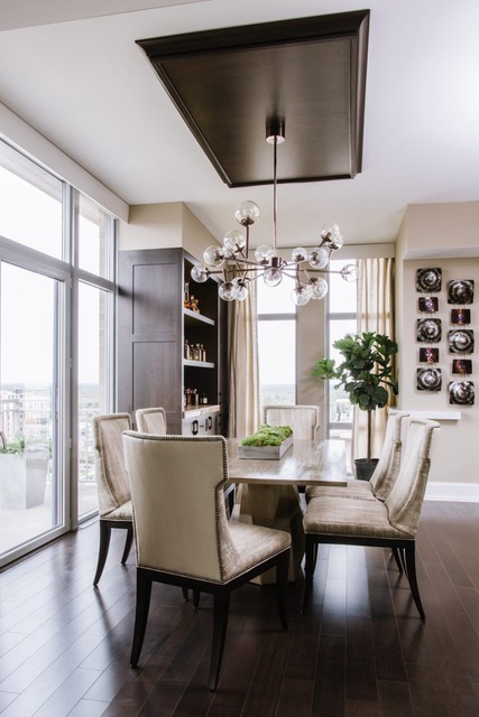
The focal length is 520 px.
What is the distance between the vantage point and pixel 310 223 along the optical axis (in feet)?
18.7

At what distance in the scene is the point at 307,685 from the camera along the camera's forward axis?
2006 mm

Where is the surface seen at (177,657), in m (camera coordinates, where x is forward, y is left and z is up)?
(2.21, 0.26, -1.28)

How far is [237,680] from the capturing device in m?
2.04

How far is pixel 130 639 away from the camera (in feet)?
7.75

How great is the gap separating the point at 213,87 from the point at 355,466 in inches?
170

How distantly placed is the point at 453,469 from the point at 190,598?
3.51 m

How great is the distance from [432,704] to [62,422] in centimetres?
304

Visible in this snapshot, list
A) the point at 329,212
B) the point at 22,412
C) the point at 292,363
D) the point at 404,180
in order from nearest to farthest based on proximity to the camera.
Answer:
the point at 22,412 < the point at 404,180 < the point at 329,212 < the point at 292,363

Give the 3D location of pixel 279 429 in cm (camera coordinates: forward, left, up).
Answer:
(352, -28, -49)

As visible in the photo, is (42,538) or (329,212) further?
(329,212)

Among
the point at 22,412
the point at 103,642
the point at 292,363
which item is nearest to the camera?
the point at 103,642

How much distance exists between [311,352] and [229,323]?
3.73 ft

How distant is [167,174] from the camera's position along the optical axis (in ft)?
14.0

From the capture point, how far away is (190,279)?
583 centimetres

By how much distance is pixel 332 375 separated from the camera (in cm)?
592

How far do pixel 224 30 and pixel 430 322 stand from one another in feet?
12.3

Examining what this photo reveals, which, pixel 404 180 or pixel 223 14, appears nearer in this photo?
pixel 223 14

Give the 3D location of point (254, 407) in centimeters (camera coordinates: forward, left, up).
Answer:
(669, -19, -63)

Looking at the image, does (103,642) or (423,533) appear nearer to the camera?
(103,642)

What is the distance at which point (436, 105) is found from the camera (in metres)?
3.15

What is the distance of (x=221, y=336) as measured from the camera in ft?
21.0

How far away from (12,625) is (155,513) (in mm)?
1088
